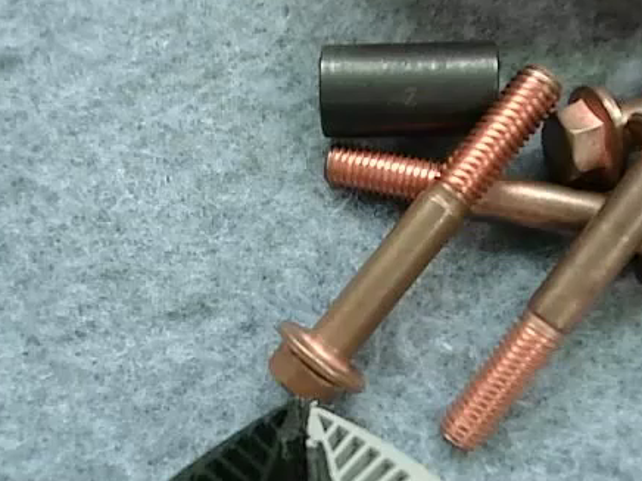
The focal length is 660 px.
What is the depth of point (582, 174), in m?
0.126
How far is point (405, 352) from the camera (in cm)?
13.7
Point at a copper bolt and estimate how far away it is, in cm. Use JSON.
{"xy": [309, 362], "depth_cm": 12.4}
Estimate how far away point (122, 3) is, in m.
0.150
